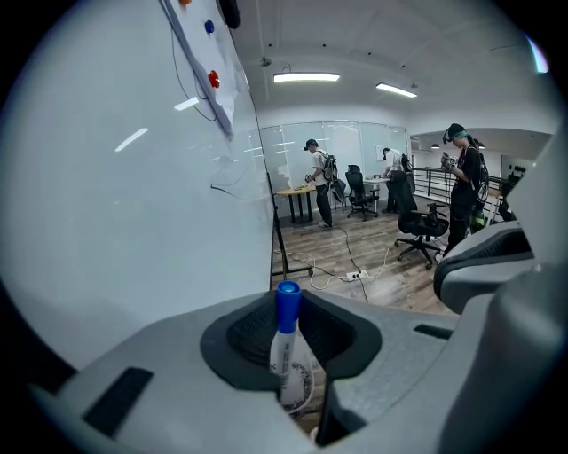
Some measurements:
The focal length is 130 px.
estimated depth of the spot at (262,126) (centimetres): 284.7
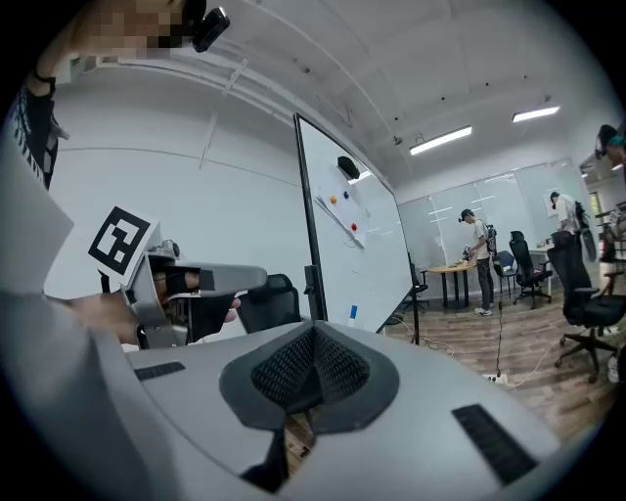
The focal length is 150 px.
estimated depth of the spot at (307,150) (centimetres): 44.3
